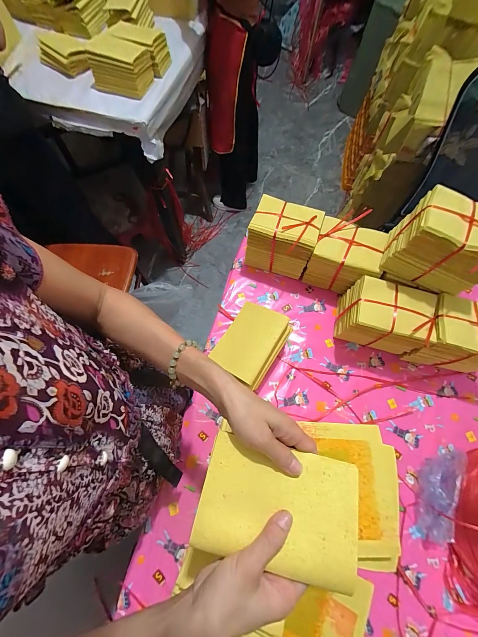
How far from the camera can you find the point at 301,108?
81.15 inches

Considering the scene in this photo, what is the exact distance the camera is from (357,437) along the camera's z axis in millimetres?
389

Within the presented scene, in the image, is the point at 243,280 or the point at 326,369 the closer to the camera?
the point at 326,369

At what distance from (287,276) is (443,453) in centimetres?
54.3

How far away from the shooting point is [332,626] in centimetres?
46.1

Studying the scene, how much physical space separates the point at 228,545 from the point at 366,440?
0.25 m

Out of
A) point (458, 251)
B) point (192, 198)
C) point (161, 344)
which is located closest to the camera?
point (161, 344)

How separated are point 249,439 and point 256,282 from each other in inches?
19.71

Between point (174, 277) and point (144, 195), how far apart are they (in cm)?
47.4

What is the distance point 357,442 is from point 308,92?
8.948 feet

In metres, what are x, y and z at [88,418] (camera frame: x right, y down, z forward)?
(-0.137, 0.091, 0.235)

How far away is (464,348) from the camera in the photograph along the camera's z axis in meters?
0.51

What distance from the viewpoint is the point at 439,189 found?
478 mm

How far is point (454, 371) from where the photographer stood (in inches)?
25.16

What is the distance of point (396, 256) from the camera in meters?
0.53

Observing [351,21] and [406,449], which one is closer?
[406,449]

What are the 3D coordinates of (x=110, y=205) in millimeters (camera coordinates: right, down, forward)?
(-748, -656, 1489)

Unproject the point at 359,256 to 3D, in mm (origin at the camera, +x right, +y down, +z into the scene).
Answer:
(279, -144, 594)

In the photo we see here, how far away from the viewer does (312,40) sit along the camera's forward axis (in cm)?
190.8

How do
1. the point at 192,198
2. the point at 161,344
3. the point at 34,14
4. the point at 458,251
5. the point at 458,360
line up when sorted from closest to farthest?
the point at 161,344, the point at 458,251, the point at 458,360, the point at 34,14, the point at 192,198

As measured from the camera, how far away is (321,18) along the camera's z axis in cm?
175.0

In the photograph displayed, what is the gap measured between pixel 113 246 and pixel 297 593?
1205 millimetres

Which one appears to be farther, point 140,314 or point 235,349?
point 235,349
